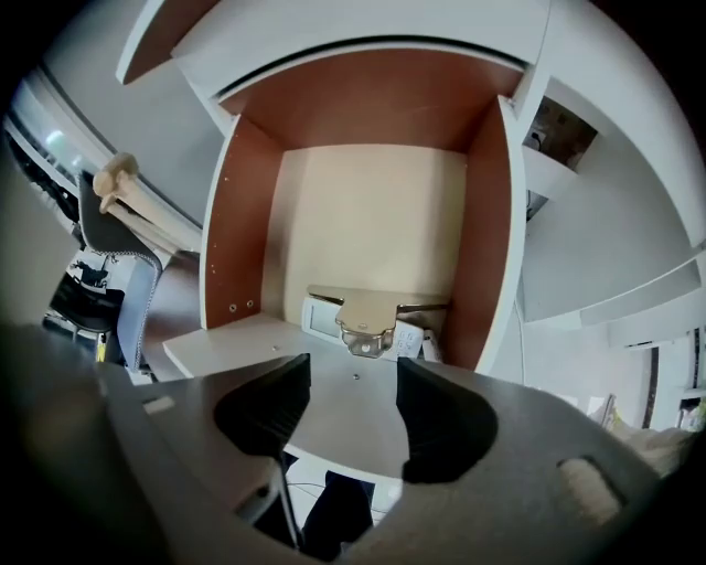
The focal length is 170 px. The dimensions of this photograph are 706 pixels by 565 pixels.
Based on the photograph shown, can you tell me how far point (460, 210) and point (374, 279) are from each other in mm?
137

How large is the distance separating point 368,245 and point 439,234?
0.285ft

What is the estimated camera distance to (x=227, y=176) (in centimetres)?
14.3

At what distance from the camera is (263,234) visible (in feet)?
0.731

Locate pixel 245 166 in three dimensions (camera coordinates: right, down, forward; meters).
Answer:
(-0.129, -0.136, 0.159)

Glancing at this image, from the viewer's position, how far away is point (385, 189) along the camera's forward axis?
191mm

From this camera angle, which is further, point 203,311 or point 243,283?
point 243,283

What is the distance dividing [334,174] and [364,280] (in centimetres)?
14.7

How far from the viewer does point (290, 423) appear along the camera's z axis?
0.069 metres

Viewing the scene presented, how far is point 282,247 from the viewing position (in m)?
0.229

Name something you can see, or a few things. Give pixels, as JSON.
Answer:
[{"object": "metal clip", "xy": [370, 321]}]

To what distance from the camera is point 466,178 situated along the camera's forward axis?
0.163 m

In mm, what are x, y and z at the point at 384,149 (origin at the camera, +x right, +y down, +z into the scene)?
(42, -167, 182)

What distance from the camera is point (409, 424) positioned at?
0.072 m

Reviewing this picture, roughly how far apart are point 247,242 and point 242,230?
0.019m

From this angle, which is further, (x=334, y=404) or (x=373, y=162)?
(x=373, y=162)

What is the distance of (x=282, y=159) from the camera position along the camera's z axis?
8.40 inches

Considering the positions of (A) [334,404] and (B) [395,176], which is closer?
(A) [334,404]
